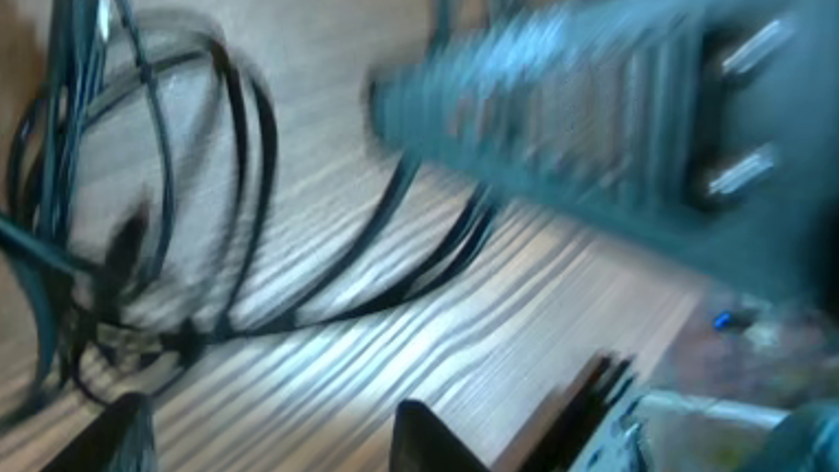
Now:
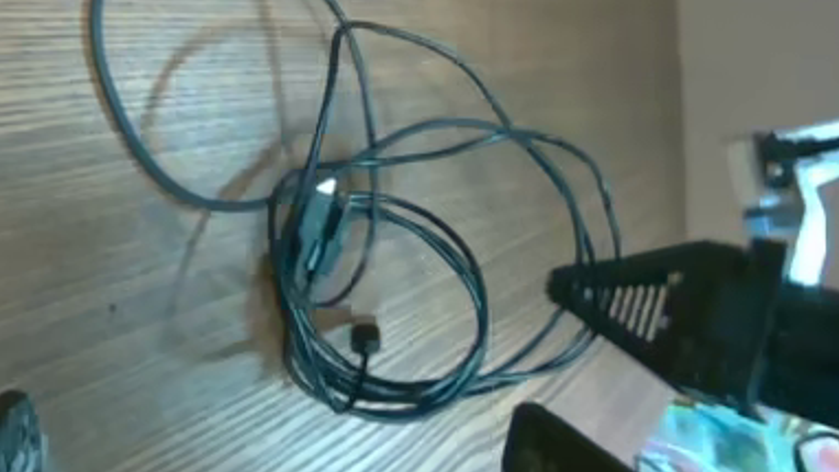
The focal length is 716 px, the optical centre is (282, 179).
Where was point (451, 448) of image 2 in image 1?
[422, 347]
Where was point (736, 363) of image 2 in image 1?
moved
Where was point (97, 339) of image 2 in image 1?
out of view
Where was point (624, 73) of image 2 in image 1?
out of view
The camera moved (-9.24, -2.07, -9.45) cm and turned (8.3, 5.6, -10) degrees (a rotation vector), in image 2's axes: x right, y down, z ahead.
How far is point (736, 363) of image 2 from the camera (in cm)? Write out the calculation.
In image 1: it moved, so can't triangulate
Estimated depth ≈ 28.0 cm
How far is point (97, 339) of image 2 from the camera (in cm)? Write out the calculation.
In image 1: out of view, so can't triangulate
Estimated depth ≈ 25.7 cm
